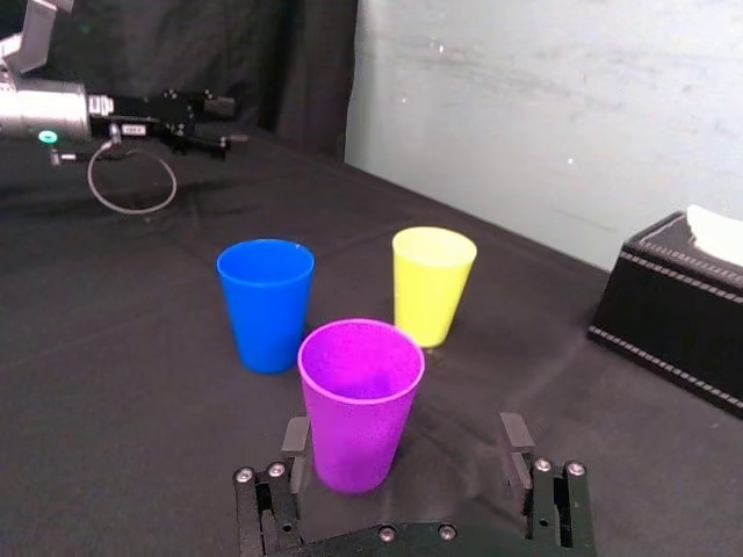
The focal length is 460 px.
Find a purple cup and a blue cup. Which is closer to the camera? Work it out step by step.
Purple cup: at (362, 368), depth ≈ 26.8 cm
Blue cup: at (264, 273), depth ≈ 34.0 cm
Comparison: 26.8 < 34.0
Closer: purple cup
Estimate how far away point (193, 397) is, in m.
0.30
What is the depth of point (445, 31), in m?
0.87
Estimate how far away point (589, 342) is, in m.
0.40
